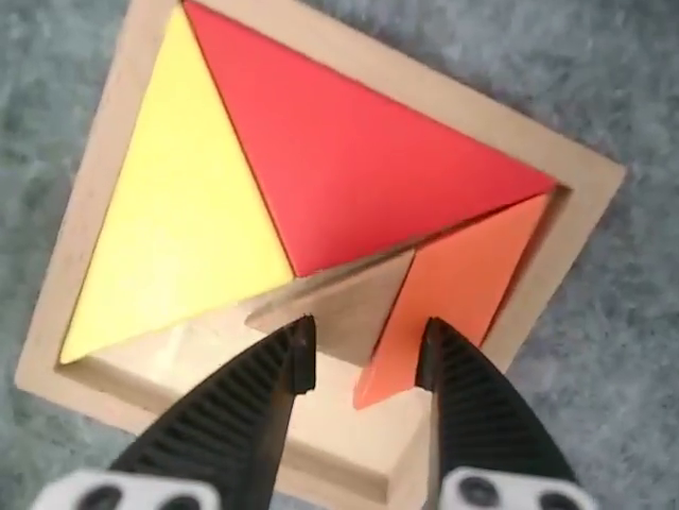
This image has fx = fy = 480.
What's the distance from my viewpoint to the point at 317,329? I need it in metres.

0.130 m

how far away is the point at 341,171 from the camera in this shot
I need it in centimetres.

11.9 cm

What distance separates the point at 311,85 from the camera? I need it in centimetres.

11.5 cm

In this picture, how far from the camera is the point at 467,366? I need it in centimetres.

10.5 cm

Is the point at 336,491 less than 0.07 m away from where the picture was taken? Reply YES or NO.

NO

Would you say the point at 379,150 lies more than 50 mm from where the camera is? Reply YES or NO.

YES

